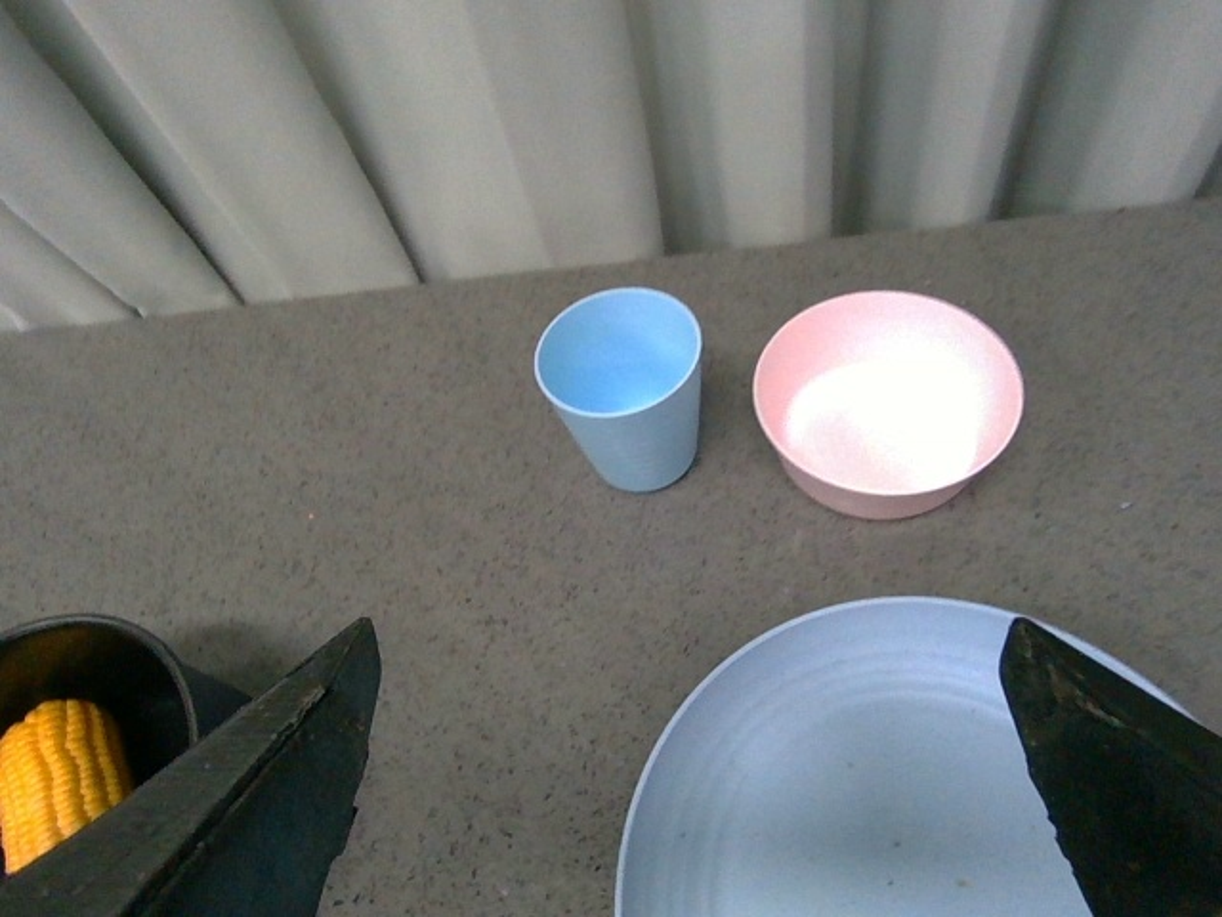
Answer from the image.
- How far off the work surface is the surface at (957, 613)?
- 3.4 cm
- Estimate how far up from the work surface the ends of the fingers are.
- 23.5 cm
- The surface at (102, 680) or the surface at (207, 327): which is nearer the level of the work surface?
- The surface at (207, 327)
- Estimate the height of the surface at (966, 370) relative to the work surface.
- 2.8 cm
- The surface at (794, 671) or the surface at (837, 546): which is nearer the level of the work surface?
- The surface at (837, 546)
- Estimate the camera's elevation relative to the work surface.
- 33.0 cm
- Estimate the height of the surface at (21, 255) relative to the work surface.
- 7.5 cm
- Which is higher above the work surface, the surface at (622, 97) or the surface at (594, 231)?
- The surface at (622, 97)
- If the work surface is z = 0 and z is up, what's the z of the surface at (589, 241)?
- 2.1 cm
